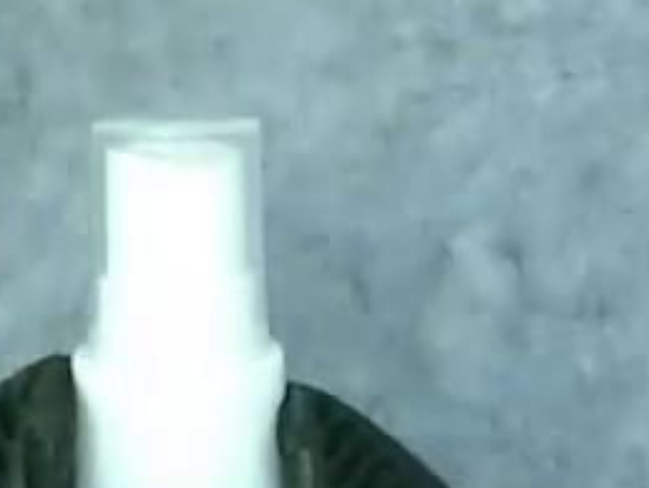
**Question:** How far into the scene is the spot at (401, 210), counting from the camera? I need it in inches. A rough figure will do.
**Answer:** 7 in

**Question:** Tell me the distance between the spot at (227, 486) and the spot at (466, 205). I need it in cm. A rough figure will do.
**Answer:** 7 cm

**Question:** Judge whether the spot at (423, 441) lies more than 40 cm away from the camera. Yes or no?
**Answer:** no

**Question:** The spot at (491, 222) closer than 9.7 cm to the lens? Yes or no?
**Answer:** no

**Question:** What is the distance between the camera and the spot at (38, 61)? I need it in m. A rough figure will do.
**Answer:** 0.16 m

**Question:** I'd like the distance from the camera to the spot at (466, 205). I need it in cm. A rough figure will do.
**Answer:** 17 cm

